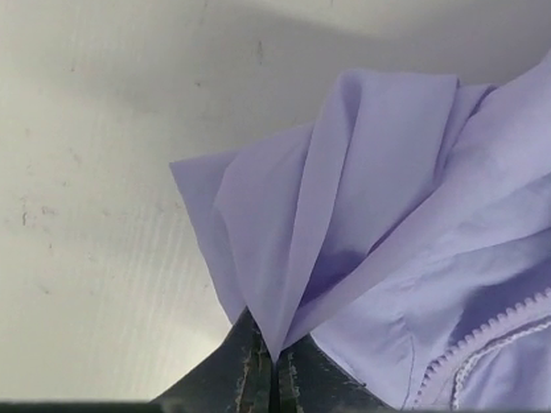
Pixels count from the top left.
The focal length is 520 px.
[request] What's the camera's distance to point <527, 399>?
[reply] 8.5 inches from the camera.
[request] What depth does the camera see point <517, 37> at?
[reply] Around 8.7 inches.
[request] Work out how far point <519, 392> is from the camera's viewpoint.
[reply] Its depth is about 8.6 inches.
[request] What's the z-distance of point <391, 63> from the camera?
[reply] About 8.8 inches from the camera.
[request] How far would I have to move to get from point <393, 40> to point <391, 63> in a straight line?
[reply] 0.4 inches
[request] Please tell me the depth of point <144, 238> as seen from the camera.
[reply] Its depth is about 9.4 inches.
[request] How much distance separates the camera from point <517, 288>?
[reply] It's roughly 8.3 inches from the lens.
